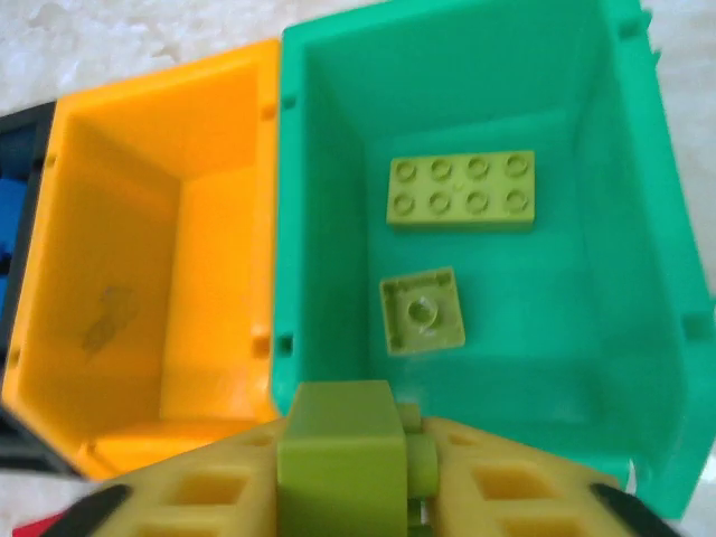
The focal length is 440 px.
Calculate the distance from the green bin located at (627, 280) to the lime green lego located at (341, 459).
Answer: Close to 0.119 meters.
Taking 0.25 meters as the threshold, is the green bin located at (627, 280) beyond it from the camera?
Answer: no
what is distance of the orange-yellow bin located at (224, 257) to the camera
Answer: It's about 0.249 meters away.
The spot at pixel (62, 18) or the spot at pixel (320, 181): which one is farther away from the camera?
Answer: The farther one is the spot at pixel (62, 18).
I need the depth offset of the spot at pixel (433, 125) relative to the lime green lego located at (341, 459), please.
Answer: About 0.152 meters.
